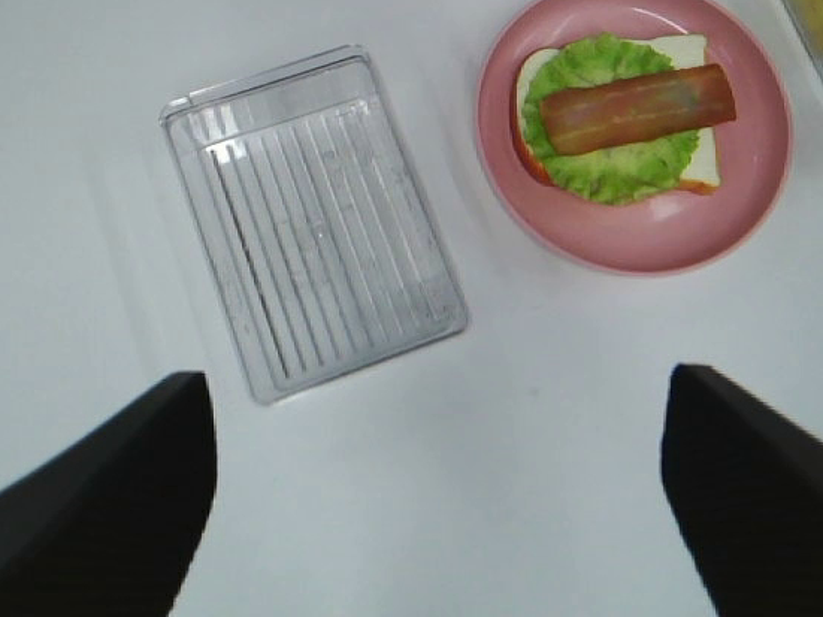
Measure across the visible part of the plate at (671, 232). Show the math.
Actual span ~ 20.2 cm
Edges: (478, 125), (790, 125)
Span in pixels = 790 - 478 = 312 px
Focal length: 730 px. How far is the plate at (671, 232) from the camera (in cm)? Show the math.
Depth = focal length * actual span / span in pixels = 730 * 20.2 / 312 = 47.3 cm
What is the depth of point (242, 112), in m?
0.499
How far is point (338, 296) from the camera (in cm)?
47.3
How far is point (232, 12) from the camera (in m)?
0.516
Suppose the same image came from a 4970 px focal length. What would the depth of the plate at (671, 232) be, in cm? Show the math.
Depth = focal length * actual span / span in pixels = 4970 * 20.2 / 312 = 321.8 cm
